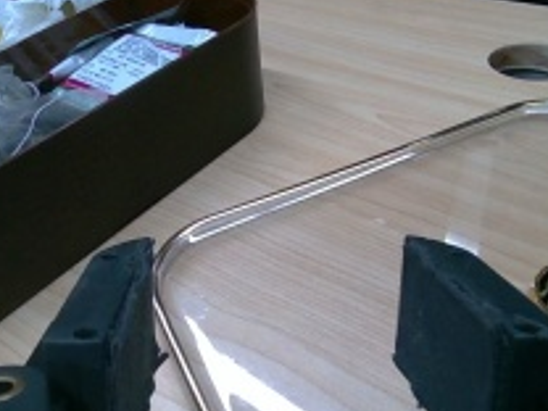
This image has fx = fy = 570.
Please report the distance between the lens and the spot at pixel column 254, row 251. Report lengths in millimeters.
The spot at pixel column 254, row 251 sits about 253 mm away.

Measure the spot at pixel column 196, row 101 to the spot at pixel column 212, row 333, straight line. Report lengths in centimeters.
I get 11.9 cm.

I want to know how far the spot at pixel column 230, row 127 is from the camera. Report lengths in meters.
Estimated at 0.312 m.

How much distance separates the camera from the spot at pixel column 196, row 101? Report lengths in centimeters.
Depth: 28.3 cm.

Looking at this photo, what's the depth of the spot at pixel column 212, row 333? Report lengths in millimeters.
The depth is 220 mm.

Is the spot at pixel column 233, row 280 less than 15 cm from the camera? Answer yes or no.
no

